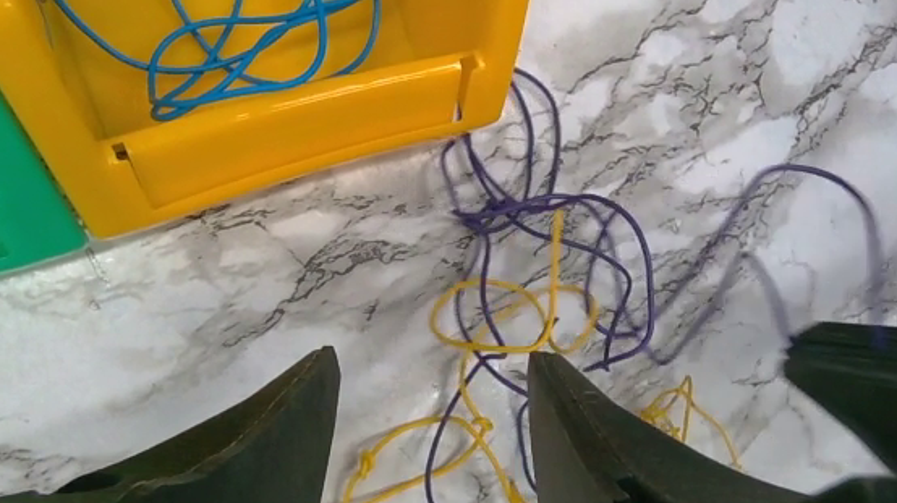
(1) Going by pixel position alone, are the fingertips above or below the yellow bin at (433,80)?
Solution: below
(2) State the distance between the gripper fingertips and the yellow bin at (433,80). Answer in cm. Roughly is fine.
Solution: 8
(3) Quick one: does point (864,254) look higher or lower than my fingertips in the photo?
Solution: higher
